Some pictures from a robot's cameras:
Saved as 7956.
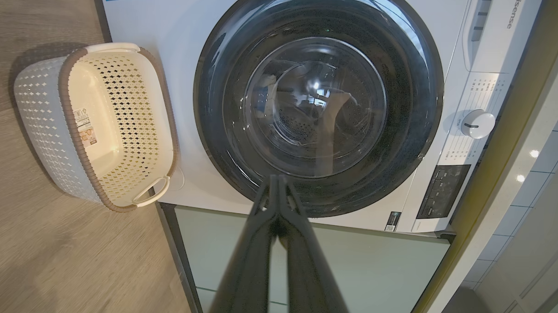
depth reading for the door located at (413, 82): 378 millimetres
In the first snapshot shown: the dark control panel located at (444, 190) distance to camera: 484 millimetres
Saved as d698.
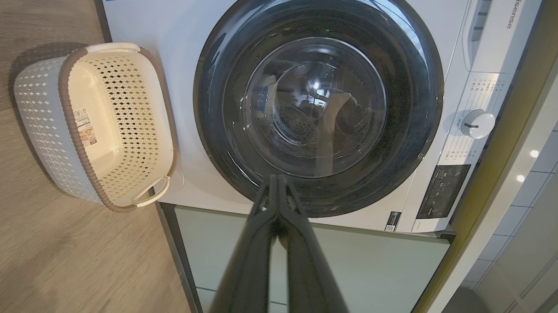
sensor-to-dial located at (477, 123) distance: 403 millimetres
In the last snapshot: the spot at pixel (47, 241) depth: 396 millimetres
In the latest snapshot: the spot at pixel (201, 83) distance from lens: 437 millimetres
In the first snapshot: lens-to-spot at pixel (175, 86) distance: 490 millimetres
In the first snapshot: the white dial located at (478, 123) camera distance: 404 millimetres
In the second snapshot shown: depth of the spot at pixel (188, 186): 613 millimetres
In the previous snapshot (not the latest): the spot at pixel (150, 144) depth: 537 millimetres
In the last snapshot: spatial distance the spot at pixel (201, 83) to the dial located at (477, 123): 530 millimetres
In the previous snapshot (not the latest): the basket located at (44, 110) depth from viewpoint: 311 millimetres
